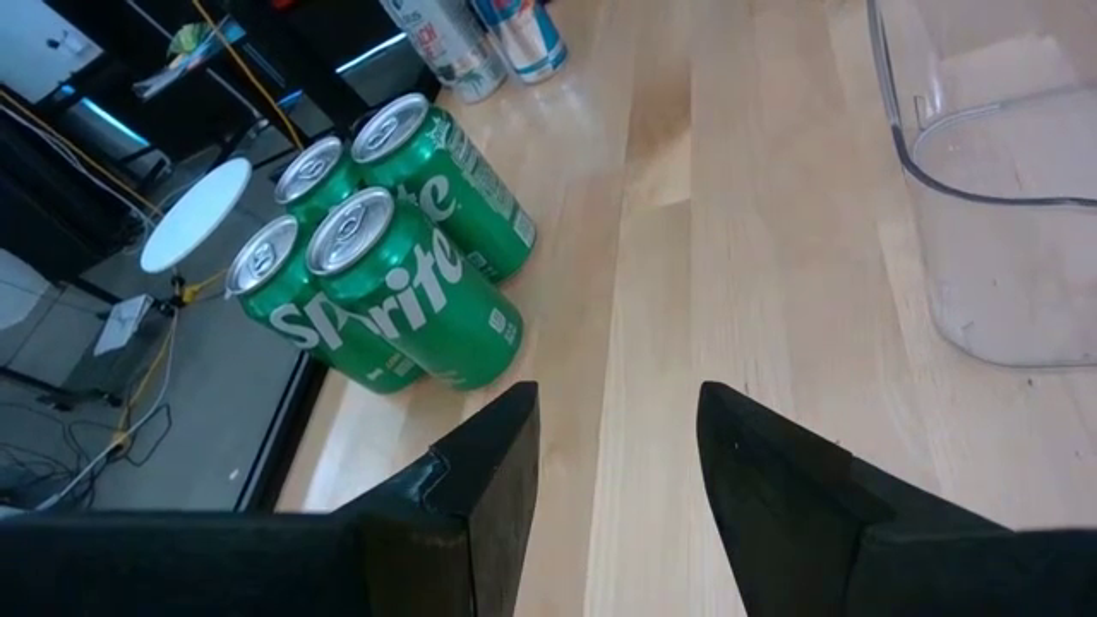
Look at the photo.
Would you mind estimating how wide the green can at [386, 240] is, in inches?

Maybe 2.3 inches.

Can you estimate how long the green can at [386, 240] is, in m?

About 0.128 metres.

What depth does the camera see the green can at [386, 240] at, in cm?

Maybe 26.3 centimetres.

